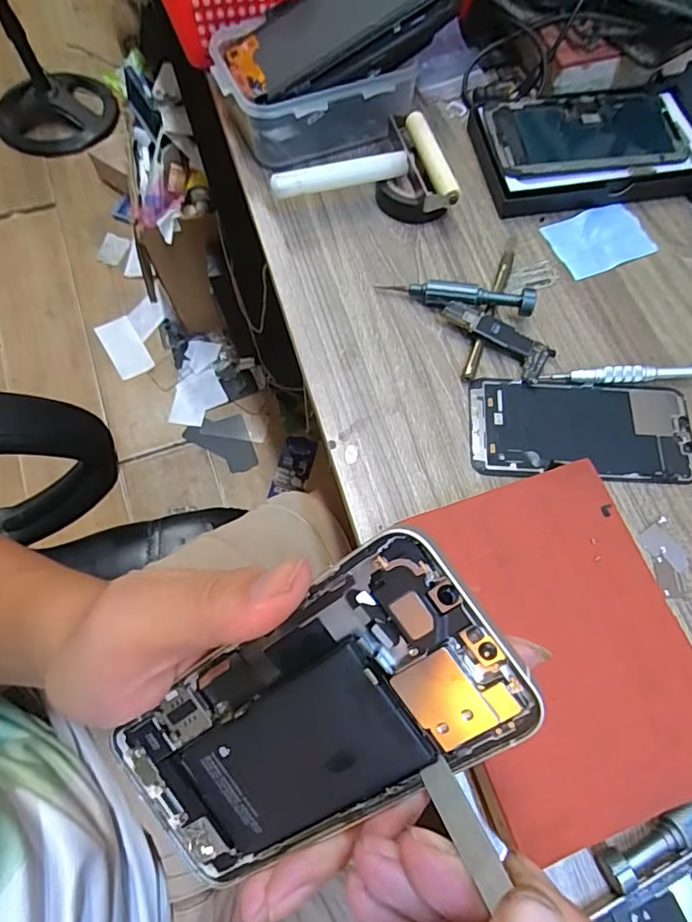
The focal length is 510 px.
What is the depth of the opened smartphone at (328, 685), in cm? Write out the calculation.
Edge pixels: (162, 829), (483, 614)
Physical size parallel to the image plane ≈ 12.6 cm
Size in the image = √((483 − 162)² + (829 − 614)²) = 386 px
Distance from the camera = focal length × physical size ÷ size in the image = 510 × 12.6 ÷ 386 = 16.6 cm
